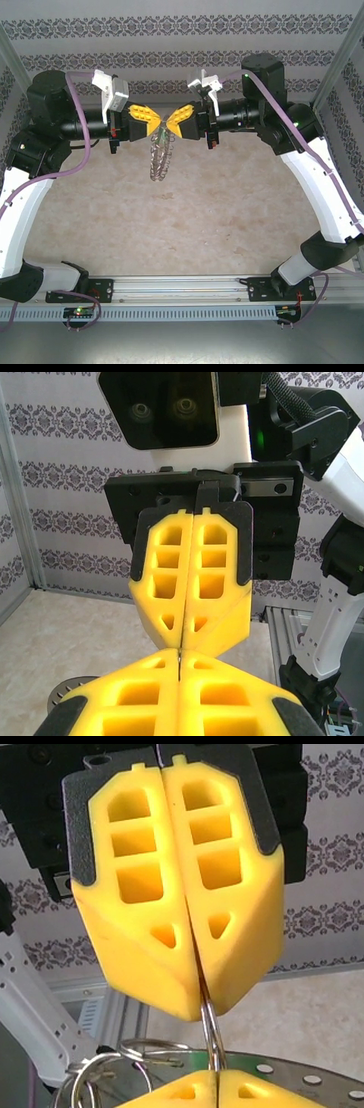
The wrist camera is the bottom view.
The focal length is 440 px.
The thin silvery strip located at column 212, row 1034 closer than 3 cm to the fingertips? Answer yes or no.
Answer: Yes
